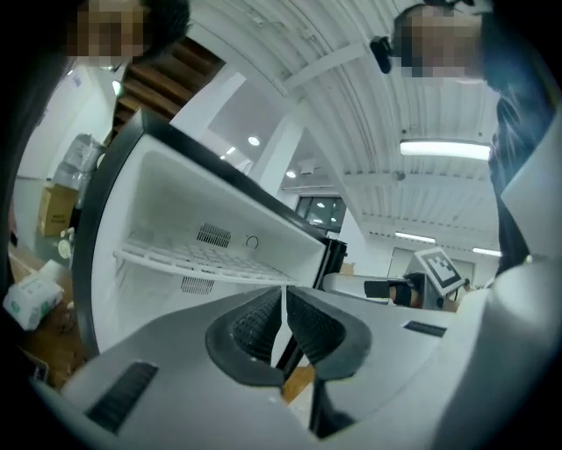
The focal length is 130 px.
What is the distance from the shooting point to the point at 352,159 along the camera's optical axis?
6.654ft

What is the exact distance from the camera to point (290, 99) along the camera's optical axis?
1.232 metres

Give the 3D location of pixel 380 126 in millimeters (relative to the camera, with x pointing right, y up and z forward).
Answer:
(1239, 1220, 1227)

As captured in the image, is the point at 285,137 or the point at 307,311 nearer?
the point at 307,311

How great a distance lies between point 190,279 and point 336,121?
7.105 feet

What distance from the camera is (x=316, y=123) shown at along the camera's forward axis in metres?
1.558

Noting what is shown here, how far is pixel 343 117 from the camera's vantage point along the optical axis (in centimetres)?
136.9

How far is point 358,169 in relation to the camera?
7.116 feet

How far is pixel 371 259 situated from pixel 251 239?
18.381 feet

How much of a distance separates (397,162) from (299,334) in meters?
2.527

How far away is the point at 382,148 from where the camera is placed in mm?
1512

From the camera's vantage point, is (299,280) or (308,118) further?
(308,118)

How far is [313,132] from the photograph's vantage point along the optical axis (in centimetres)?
155.9

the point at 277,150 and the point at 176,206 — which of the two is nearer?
the point at 176,206

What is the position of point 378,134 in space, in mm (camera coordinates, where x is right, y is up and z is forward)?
(1277, 1186, 1353)

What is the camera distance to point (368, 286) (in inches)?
5.08

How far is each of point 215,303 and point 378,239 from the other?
5.932 m

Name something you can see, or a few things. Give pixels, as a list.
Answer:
- white wire shelf (193,259)
